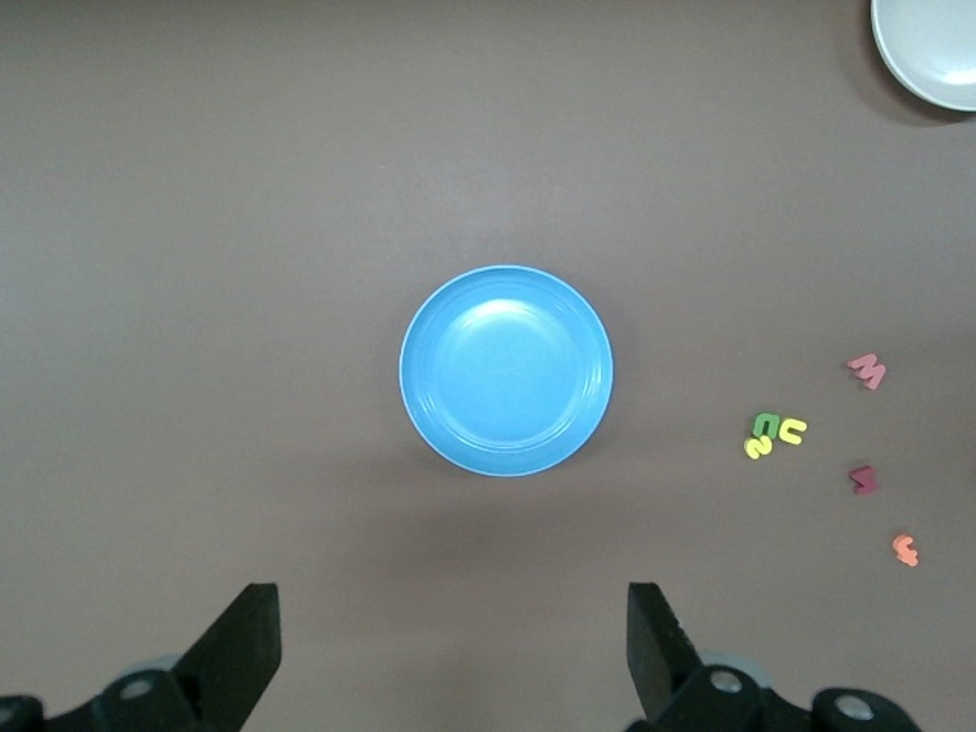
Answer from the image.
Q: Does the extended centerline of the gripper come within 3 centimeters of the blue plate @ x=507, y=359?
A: Nope
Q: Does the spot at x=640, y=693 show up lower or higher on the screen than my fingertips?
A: Lower
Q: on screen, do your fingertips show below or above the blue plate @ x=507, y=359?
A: Below
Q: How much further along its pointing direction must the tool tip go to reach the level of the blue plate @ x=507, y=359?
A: 0.407 meters
